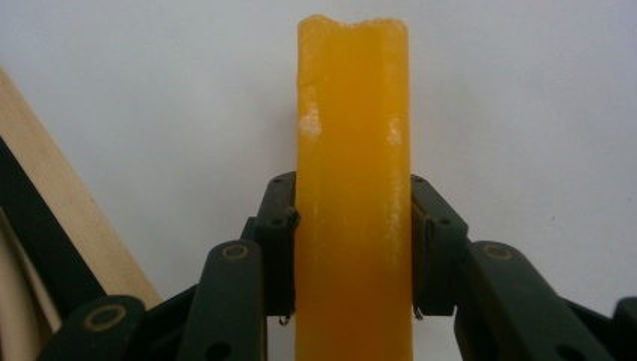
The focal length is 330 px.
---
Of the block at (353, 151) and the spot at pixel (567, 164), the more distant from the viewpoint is the spot at pixel (567, 164).
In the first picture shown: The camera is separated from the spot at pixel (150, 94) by 15.3 cm.
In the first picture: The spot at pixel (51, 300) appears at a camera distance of 15.0 cm.
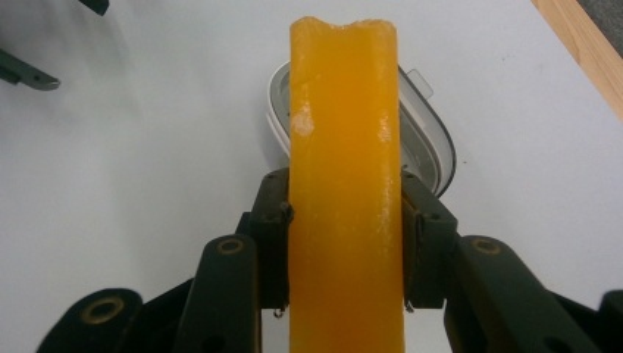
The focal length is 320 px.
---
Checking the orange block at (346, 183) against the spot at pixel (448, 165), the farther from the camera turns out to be the spot at pixel (448, 165).
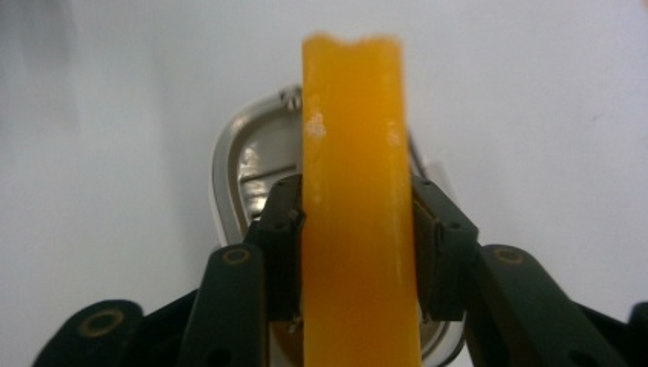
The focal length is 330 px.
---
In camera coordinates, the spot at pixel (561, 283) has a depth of 17.2 cm.
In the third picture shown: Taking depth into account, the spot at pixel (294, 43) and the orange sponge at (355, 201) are 15.0 cm apart.
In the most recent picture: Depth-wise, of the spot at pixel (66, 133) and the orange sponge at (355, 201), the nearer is the orange sponge at (355, 201).
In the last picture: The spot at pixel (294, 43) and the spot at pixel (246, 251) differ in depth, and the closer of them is the spot at pixel (246, 251).
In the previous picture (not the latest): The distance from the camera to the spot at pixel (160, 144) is 24.5 cm.
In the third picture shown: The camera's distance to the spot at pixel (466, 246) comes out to 7.2 cm.
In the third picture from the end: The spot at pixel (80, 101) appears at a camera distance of 15.5 cm.
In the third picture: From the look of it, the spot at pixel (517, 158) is 18.4 cm from the camera.
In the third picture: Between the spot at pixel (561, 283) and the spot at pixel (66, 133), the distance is 29.1 cm.
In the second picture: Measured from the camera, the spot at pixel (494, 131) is 24.9 cm away.
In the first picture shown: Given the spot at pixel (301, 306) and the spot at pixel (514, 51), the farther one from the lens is the spot at pixel (514, 51).
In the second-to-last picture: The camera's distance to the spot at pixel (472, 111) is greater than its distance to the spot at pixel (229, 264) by 18.8 cm.
